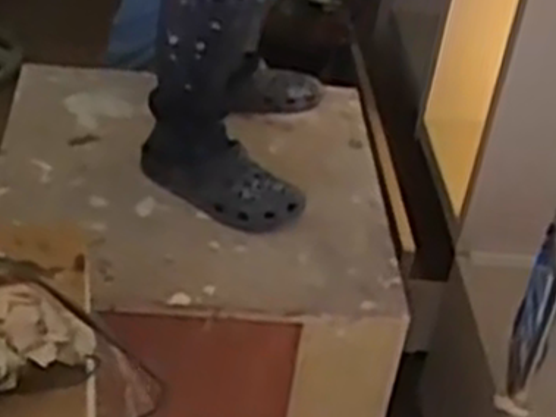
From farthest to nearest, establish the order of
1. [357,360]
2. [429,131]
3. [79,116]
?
[429,131], [79,116], [357,360]

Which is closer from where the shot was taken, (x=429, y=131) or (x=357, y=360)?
(x=357, y=360)

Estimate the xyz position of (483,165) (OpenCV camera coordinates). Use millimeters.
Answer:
(376, -78, 2064)

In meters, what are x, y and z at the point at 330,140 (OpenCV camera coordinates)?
(0.083, -0.108, 1.778)

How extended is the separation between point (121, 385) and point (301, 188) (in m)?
0.582

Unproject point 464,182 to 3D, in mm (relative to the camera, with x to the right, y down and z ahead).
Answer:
(340, -46, 2052)

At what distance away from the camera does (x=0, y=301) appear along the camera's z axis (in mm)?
967

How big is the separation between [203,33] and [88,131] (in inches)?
13.27

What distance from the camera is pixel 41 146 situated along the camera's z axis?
1.619 metres

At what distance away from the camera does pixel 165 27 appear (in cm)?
143.6

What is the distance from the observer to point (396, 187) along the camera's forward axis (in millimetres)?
1912

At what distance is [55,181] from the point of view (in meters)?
1.548

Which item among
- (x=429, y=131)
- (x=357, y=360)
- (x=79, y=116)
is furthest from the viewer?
(x=429, y=131)

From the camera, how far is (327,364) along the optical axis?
149.2 centimetres

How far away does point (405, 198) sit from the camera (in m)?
1.955

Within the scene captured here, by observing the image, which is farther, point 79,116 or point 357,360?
point 79,116

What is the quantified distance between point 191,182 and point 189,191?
14mm

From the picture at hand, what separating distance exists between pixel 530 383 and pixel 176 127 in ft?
1.972

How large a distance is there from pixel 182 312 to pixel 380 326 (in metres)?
0.259

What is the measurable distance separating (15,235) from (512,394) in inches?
29.08

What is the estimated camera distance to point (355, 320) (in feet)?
4.748

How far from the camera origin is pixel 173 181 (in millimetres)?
1571
